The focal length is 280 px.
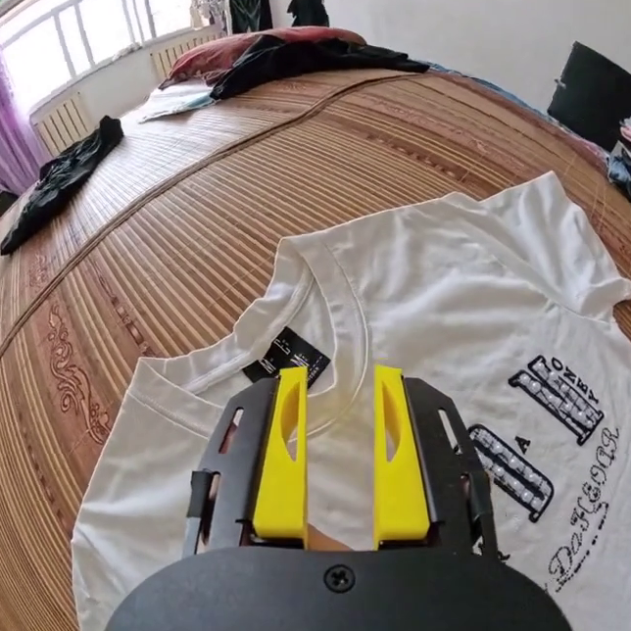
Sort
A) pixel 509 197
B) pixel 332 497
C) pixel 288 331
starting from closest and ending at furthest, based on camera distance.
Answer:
pixel 332 497 → pixel 288 331 → pixel 509 197

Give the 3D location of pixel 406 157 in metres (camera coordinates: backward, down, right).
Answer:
(-0.605, -0.393, 0.208)

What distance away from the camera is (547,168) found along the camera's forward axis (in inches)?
22.72

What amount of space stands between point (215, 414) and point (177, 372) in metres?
0.083

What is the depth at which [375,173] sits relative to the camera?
0.563 m

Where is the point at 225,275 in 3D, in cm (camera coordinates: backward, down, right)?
(-43.8, -6.7, -14.3)

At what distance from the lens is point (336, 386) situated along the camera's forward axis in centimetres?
32.4

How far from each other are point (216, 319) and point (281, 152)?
0.484 m

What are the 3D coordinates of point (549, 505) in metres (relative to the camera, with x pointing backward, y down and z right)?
(-0.221, 0.235, 0.311)

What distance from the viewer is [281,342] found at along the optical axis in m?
0.359

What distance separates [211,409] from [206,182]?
0.529 meters

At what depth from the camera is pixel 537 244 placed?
17.54 inches

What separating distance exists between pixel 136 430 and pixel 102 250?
0.457 meters

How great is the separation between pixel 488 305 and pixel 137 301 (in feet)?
1.878

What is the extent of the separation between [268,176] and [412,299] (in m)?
0.422

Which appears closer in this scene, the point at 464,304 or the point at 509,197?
the point at 464,304

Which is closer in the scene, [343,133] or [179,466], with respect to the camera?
[179,466]

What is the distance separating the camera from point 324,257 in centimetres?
41.7

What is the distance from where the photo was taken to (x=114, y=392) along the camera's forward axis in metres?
0.349

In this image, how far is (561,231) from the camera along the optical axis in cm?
45.1

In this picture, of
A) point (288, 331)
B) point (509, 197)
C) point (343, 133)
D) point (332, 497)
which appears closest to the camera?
point (332, 497)

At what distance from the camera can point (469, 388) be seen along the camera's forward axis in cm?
31.5
